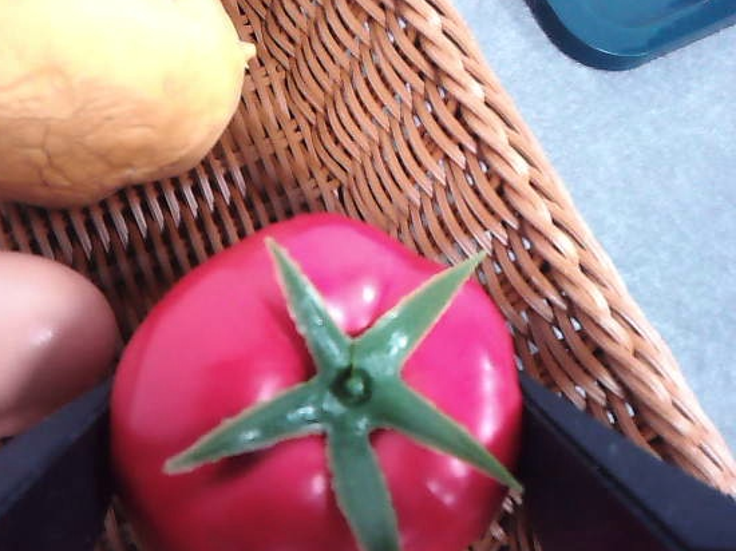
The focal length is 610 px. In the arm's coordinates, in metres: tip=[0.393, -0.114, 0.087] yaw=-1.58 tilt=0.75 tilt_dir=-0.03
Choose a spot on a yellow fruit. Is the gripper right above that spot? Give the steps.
Yellow fruit: pixel (42, 62)
Going straight down, the gripper lands at: (322, 388)
Error right in the image ≈ -0.061 m
Error up in the image ≈ 0.067 m
Image right, in the arm's axes = (cos(yaw), sin(yaw)) = (cos(-1.58), sin(-1.58)) = (-0.009, -1.000)
Image up, in the arm's axes = (-sin(yaw), cos(yaw)) = (1.000, -0.009)
Move = error right · image right + error up · image up = -0.061 · (-0.009, -1.000) + 0.067 · (1.000, -0.009) = (0.068, 0.060) m
New position = tip + move = (0.393, -0.114) + (0.068, 0.060) = (0.461, -0.054) m
Length of the move = √(0.068² + 0.060²) = 0.091 m
Lined up (within 0.02 m)? 0.091 ≥ 0.02, so no
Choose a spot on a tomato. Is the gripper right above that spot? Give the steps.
Tomato: pixel (321, 404)
Going straight down, the gripper lands at: (322, 388)
Error right in the image ≈ -0.001 m
Error up in the image ≈ -0.006 m
Image right, in the arm's axes = (cos(yaw), sin(yaw)) = (cos(-1.58), sin(-1.58)) = (-0.009, -1.000)
Image up, in the arm's axes = (-sin(yaw), cos(yaw)) = (1.000, -0.009)
Move = error right · image right + error up · image up = -0.001 · (-0.009, -1.000) + (-0.006) · (1.000, -0.009) = (-0.006, 0.001) m
New position = tip + move = (0.393, -0.114) + (-0.006, 0.001) = (0.387, -0.113) m
Length of the move = √((-0.006)² + 0.001²) = 0.006 m
Lined up (within 0.02 m)? 0.006 < 0.02, so yes
